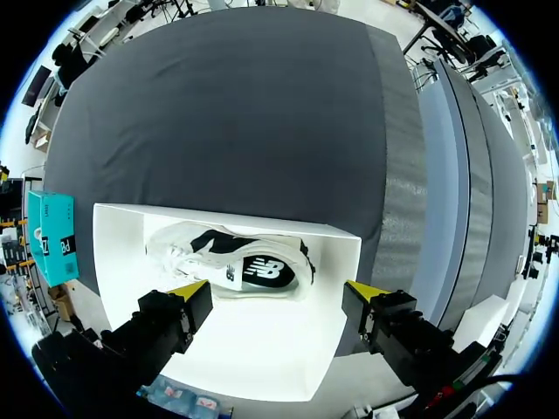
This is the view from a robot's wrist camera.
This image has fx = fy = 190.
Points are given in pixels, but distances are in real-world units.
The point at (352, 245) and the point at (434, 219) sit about 0.321 metres from each other.
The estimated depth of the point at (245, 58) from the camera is 0.305 metres.
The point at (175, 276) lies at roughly 0.237 metres from the camera.
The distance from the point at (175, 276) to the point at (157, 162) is 0.235 metres.
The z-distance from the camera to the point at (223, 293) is 0.238 metres.
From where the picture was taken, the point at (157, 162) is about 0.314 metres away.
